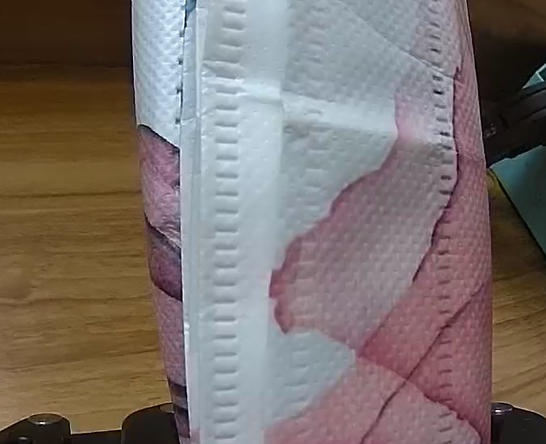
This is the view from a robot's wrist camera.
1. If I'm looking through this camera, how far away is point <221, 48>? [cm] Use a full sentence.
Measured from the camera, point <221, 48> is 7.5 centimeters away.
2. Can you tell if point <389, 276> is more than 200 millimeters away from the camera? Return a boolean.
false
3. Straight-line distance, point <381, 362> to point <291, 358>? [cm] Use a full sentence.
The direct distance between point <381, 362> and point <291, 358> works out to 1.3 centimeters.
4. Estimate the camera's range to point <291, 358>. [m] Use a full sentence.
Point <291, 358> sits 0.074 meters from the camera.
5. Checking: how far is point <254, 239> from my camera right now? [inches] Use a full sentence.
Point <254, 239> sits 2.9 inches from the camera.
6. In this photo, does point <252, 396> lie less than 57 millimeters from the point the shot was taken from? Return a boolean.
false
